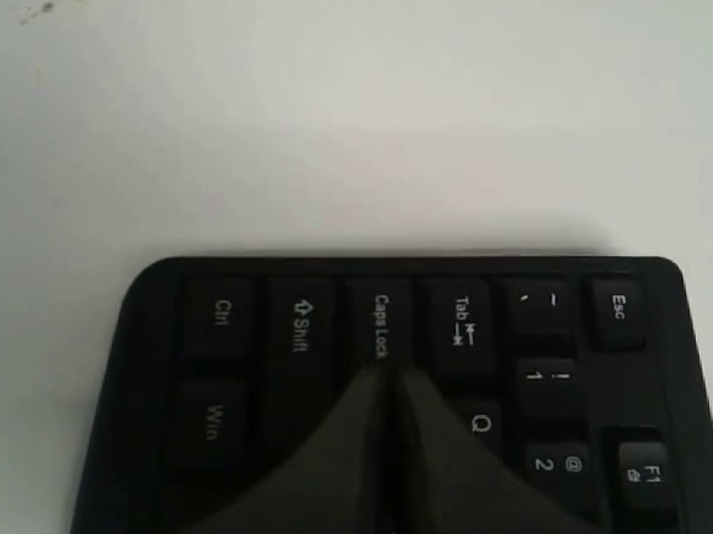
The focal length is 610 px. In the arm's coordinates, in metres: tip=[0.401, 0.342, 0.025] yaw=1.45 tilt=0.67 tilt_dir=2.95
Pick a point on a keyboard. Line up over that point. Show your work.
Keyboard: pixel (562, 357)
Spot straight below the gripper: (379, 445)
Error right in the image ~ 0.041 m
Error up in the image ~ 0.019 m
Image right, in the arm's axes = (cos(yaw), sin(yaw)) = (cos(1.45), sin(1.45)) = (0.121, 0.993)
Image up, in the arm's axes = (-sin(yaw), cos(yaw)) = (-0.993, 0.121)
Move = error right * image right + error up * image up = 0.041 * (0.121, 0.993) + 0.019 * (-0.993, 0.121) = (-0.014, 0.043) m
New position = tip + move = (0.401, 0.342) + (-0.014, 0.043) = (0.387, 0.385) m
Distance to move = sqrt((-0.014)**2 + 0.043**2) = 0.045 m
Lined up before moving (within 0.02 m)? 0.045 >= 0.02, so no
